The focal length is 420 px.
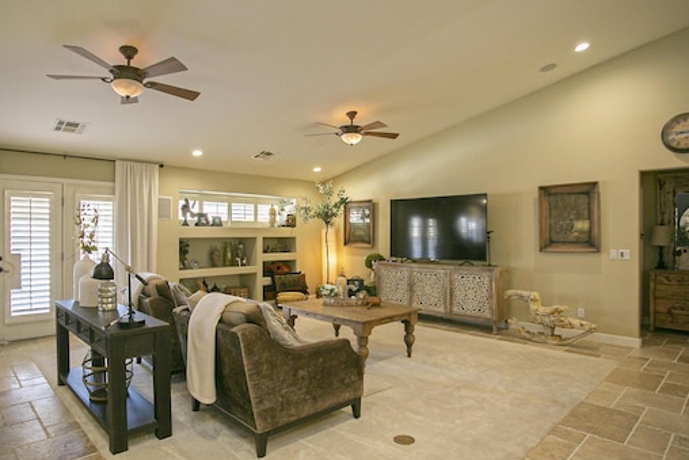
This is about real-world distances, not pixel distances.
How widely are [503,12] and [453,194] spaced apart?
3347 mm

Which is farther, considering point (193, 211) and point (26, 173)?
point (193, 211)

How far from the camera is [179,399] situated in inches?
140

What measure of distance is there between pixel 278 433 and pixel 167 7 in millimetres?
3155

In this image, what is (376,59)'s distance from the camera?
434cm

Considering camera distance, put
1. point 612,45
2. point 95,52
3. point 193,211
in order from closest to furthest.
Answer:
point 95,52 → point 612,45 → point 193,211

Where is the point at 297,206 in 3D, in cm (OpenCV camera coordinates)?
(-98, -48, 868)

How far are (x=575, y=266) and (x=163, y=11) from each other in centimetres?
565

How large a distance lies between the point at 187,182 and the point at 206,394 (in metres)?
4.86

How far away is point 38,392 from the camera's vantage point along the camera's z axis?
3.60 meters

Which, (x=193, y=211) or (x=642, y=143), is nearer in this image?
(x=642, y=143)

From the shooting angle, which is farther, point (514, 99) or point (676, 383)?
point (514, 99)

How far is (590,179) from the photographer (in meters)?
5.66

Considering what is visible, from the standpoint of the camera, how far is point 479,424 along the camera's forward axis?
3136mm

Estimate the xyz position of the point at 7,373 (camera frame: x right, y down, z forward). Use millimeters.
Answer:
(-3382, 1442, 4058)

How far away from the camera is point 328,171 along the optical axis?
852cm

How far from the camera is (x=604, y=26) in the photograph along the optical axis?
462cm

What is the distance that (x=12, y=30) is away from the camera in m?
3.03

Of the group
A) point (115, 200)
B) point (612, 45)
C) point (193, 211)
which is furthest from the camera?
point (193, 211)

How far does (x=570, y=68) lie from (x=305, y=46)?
3699mm

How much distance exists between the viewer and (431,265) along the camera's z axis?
6.64 m

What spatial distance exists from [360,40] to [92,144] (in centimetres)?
390

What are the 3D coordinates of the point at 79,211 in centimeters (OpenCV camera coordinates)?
(-370, -26, 571)
